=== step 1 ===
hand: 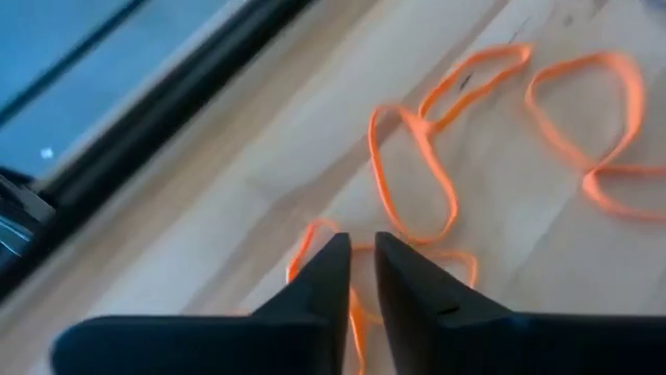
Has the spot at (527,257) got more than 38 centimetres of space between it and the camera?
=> no
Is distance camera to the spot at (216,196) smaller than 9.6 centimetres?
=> no
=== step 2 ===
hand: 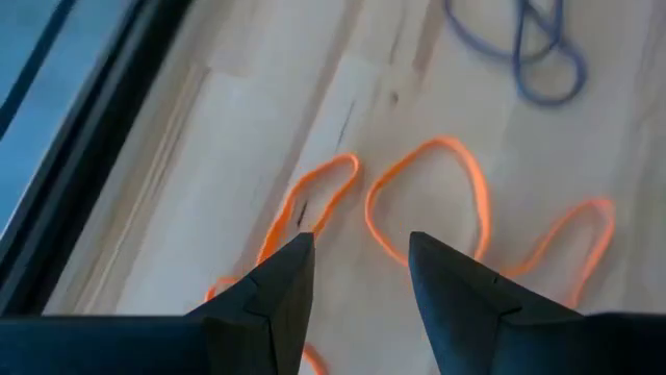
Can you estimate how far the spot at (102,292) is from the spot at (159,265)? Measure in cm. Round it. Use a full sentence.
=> In the real scene, the spot at (159,265) and the spot at (102,292) are separated by 3 centimetres, point to point.
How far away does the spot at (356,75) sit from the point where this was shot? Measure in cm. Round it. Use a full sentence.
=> The spot at (356,75) is at a depth of 17 centimetres.
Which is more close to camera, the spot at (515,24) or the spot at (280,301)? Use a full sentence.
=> Between the spot at (280,301) and the spot at (515,24), the nearer to the camera turns out to be the spot at (280,301).
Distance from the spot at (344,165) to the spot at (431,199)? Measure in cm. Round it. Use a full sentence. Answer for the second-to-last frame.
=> The spot at (431,199) and the spot at (344,165) sit about 5 centimetres from each other.
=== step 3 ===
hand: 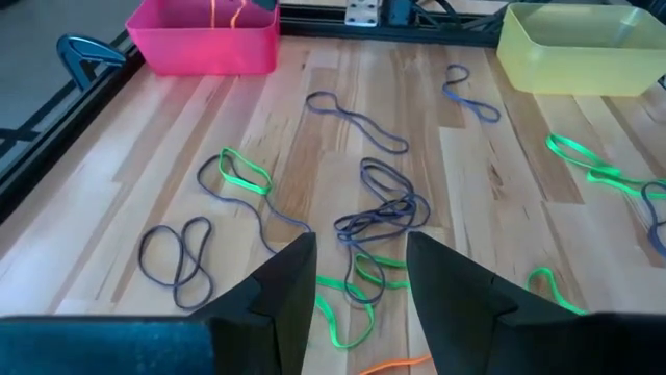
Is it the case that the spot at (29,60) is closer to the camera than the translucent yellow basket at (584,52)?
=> no
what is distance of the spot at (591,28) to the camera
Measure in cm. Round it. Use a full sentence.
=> The spot at (591,28) lies at roughly 48 centimetres from the camera.
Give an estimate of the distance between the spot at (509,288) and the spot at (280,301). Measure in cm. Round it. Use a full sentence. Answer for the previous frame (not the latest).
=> The segment joining the spot at (509,288) and the spot at (280,301) has a length of 5 centimetres.
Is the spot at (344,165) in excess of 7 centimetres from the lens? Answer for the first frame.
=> yes
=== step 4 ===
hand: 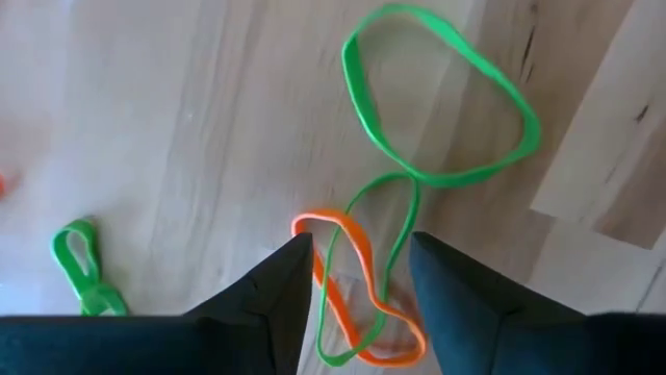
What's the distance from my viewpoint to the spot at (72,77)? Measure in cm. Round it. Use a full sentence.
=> Measured from the camera, the spot at (72,77) is 13 centimetres away.
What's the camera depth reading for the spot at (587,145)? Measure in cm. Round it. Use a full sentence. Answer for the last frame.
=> The camera depth at the spot at (587,145) is 11 centimetres.
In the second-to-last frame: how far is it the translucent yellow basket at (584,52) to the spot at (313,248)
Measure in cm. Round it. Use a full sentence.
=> As the crow flies, the translucent yellow basket at (584,52) to the spot at (313,248) is 46 centimetres.
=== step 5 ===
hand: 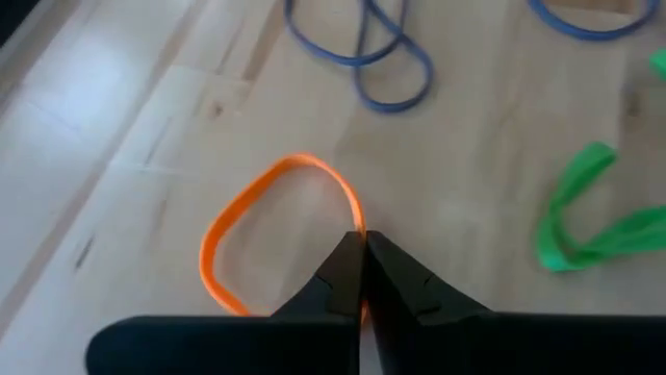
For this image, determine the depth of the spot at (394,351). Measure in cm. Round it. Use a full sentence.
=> Along the camera's viewing axis, the spot at (394,351) is 7 centimetres out.
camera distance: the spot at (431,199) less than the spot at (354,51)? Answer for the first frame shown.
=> yes
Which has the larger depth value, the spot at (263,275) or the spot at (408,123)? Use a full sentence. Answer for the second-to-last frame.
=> For the spot at (263,275) versus the spot at (408,123), the deeper object is the spot at (408,123).
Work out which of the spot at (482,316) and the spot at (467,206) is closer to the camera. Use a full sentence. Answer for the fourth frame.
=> Comparing how far the spot at (482,316) and the spot at (467,206) are from the camera, the nearer is the spot at (482,316).
